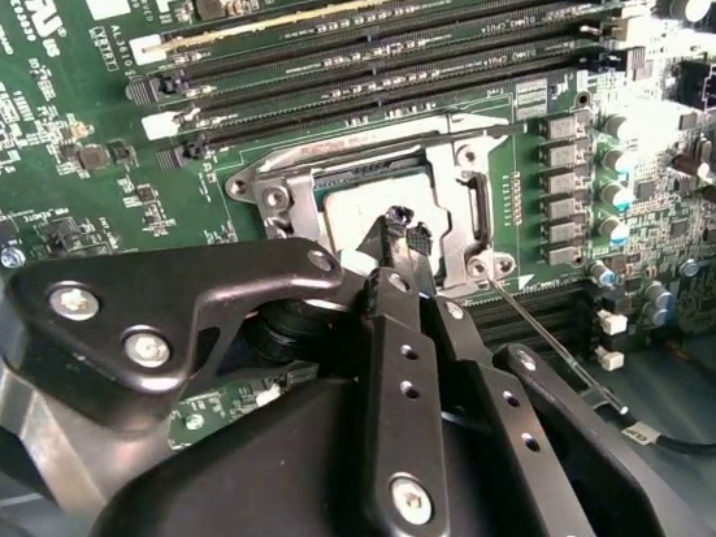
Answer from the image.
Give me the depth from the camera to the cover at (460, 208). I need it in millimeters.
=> ~189 mm.
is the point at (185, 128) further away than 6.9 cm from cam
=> Yes.
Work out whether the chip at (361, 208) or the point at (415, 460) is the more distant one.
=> The chip at (361, 208).
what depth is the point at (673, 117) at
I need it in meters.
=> ~0.190 m.
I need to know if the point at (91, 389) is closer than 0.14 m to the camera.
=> Yes.
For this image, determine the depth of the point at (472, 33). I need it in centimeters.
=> ~16.7 cm.
